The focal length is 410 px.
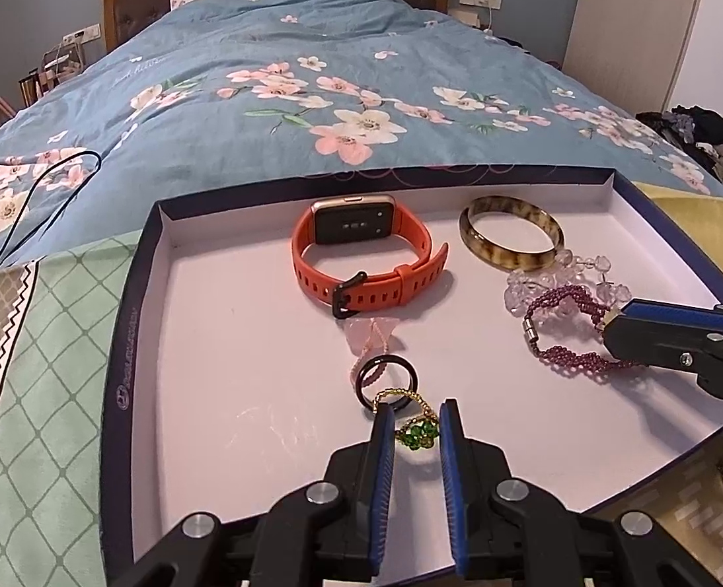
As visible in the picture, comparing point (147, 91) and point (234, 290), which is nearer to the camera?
point (234, 290)

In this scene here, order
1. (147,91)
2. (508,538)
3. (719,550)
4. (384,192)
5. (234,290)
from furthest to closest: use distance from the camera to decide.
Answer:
(147,91) > (384,192) > (234,290) > (719,550) > (508,538)

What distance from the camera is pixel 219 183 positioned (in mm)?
379

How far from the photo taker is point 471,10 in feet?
5.963

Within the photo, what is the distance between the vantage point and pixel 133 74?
74.1 centimetres

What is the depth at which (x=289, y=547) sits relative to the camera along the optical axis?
0.203 feet

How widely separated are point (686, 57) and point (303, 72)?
1777 millimetres

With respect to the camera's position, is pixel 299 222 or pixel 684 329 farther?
pixel 299 222

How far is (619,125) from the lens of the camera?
0.683 m

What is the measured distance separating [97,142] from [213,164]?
0.410 m

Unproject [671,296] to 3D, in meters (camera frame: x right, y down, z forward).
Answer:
(0.185, 0.000, 0.193)

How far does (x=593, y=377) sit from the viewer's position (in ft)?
0.506

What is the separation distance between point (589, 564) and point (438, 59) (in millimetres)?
1095

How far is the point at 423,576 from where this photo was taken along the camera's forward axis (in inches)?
3.18

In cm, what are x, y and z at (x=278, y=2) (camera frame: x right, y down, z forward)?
(-39.4, -122.6, 138.1)

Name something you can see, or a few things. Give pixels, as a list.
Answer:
- green bead ring [417, 433]

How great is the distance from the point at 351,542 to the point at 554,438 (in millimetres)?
102

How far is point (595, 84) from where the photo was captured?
6.022ft
